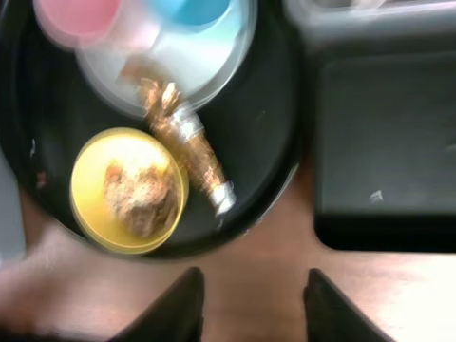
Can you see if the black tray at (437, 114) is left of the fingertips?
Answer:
No.
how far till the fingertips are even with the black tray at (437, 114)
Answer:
Roughly 21.6 centimetres.
